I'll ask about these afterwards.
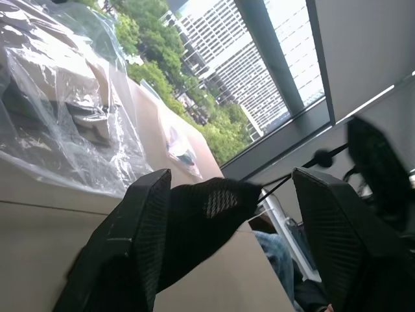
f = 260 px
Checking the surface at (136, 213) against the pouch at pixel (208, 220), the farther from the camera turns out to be the pouch at pixel (208, 220).
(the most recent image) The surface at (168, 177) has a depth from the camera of 10.2 cm.
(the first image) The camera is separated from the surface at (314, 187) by 8.3 cm.
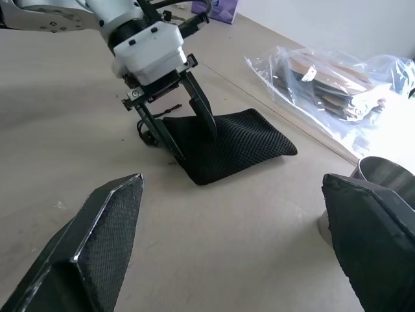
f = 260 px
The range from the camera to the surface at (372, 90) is 48.3 cm.
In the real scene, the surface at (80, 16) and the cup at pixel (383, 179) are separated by 32.0 cm, point to point.
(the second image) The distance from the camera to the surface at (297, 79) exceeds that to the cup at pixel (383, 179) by 21.0 cm.
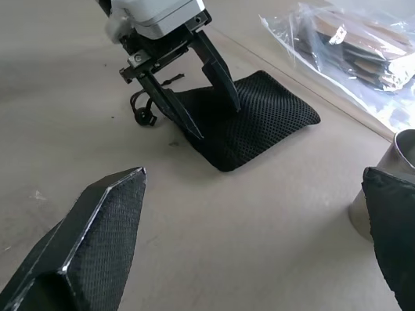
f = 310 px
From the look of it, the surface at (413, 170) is 18.9 cm from the camera.
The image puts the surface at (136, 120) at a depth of 27.3 cm.
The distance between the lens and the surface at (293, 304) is 19.1 cm.
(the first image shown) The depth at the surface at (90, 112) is 31.0 cm.
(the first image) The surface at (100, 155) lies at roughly 30.8 cm from the camera.
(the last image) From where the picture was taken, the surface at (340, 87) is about 37.3 cm away.
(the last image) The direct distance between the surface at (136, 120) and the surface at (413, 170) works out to 21.4 cm.
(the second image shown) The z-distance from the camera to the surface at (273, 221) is 23.9 cm.
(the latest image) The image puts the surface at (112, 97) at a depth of 28.8 cm.
